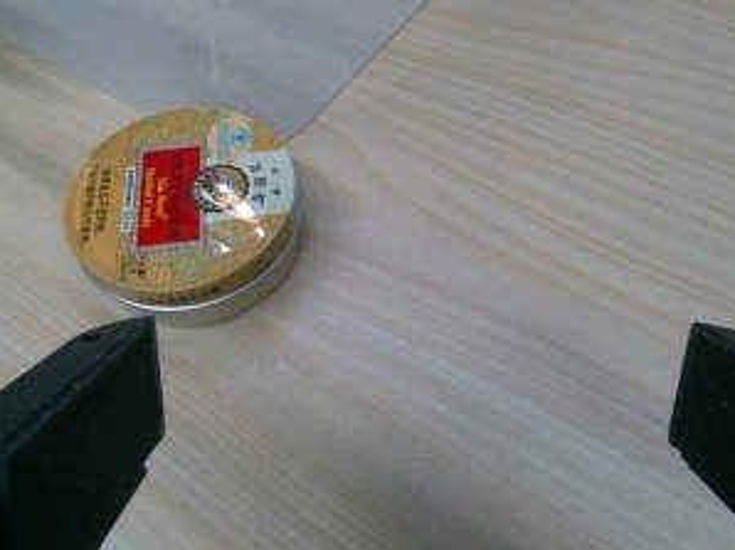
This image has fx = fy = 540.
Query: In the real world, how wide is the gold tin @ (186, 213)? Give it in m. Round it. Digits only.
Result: 0.07
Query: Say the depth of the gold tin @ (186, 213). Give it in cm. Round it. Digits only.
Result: 16
